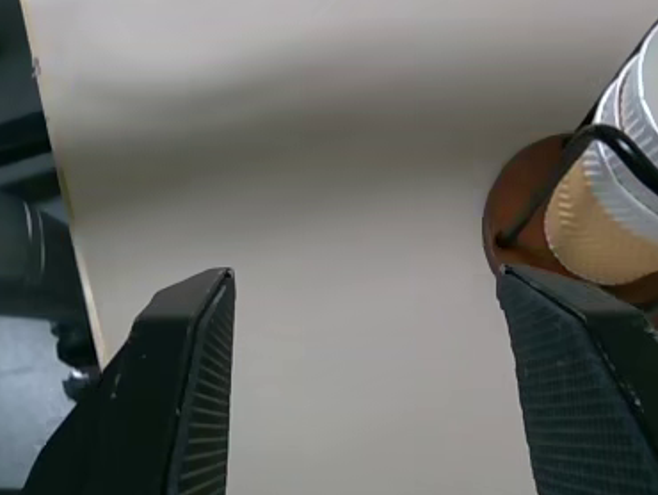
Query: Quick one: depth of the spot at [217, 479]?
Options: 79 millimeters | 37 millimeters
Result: 79 millimeters
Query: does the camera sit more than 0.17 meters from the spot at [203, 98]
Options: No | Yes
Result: Yes
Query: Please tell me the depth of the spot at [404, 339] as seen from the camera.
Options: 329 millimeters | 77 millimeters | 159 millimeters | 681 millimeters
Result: 329 millimeters
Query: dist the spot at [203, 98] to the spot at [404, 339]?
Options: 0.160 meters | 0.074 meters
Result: 0.160 meters
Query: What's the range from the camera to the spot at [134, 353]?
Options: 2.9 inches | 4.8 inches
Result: 2.9 inches
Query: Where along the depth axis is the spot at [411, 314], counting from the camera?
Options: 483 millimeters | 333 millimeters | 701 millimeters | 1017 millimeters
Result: 333 millimeters
